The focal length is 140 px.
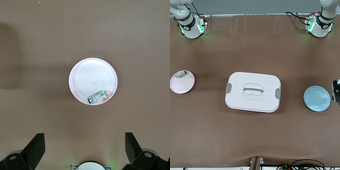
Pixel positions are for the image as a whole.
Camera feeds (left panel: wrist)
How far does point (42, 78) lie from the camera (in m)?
0.56

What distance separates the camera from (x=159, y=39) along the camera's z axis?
1.526 feet

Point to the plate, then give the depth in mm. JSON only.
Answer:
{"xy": [92, 76], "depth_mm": 528}

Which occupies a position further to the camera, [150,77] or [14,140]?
[14,140]

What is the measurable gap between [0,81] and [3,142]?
303mm

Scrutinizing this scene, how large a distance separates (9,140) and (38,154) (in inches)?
25.46

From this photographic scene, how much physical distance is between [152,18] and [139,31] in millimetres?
57

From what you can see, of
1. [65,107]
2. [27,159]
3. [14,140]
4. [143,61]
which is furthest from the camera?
[14,140]

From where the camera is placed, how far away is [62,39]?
0.51 m

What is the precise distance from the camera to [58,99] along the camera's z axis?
0.58 metres

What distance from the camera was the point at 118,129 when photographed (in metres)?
0.58

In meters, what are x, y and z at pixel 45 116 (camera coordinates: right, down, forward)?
(-0.169, 0.135, 0.606)

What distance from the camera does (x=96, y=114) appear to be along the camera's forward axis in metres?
0.58

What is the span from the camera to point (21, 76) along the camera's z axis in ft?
1.87

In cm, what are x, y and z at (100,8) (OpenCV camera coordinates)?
(5.2, -26.2, 46.3)

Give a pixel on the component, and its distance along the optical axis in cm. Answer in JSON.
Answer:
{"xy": [97, 97], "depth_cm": 52.0}

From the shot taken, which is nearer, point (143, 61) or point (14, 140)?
point (143, 61)

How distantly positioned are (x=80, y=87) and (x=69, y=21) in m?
0.24

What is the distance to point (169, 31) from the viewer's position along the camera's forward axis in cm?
45.4
